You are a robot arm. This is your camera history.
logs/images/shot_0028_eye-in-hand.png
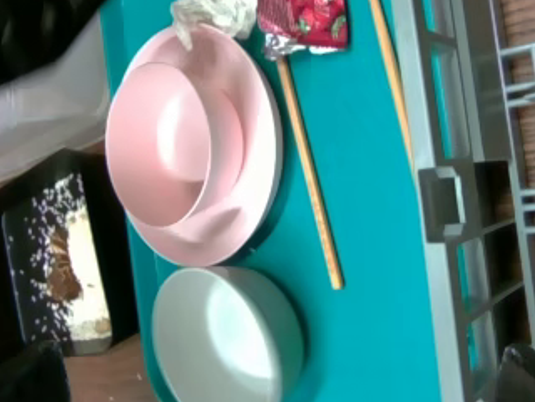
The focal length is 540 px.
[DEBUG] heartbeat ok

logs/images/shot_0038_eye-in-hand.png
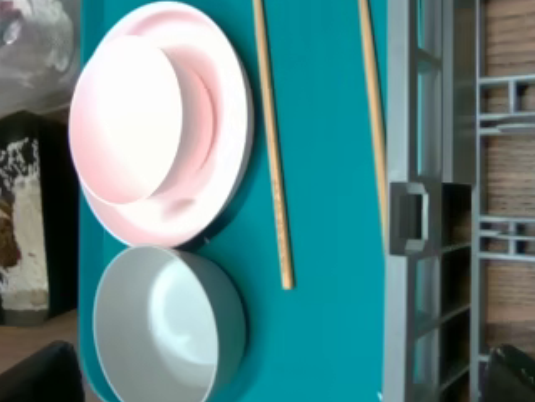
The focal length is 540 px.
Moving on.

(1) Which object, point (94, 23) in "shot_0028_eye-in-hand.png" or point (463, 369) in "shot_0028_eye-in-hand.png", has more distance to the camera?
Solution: Point (94, 23) in "shot_0028_eye-in-hand.png".
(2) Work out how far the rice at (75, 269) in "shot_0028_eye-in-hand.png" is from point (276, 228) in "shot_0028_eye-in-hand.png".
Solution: 0.266 m.
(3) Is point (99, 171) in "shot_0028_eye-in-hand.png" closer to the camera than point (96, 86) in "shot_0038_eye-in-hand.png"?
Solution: No.
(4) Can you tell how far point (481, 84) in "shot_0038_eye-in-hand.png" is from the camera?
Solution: 0.278 m.
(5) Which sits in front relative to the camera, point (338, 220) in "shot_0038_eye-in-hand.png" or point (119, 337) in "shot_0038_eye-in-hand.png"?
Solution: Point (338, 220) in "shot_0038_eye-in-hand.png".
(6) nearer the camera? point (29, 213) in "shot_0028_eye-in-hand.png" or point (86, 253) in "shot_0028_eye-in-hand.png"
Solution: Point (86, 253) in "shot_0028_eye-in-hand.png".
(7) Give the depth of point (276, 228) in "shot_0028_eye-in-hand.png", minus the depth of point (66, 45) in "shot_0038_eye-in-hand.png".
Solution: -0.075 m.
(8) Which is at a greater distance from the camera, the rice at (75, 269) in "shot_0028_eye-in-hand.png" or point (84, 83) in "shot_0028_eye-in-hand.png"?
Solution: The rice at (75, 269) in "shot_0028_eye-in-hand.png".
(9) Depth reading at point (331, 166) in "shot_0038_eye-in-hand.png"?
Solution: 0.344 m.
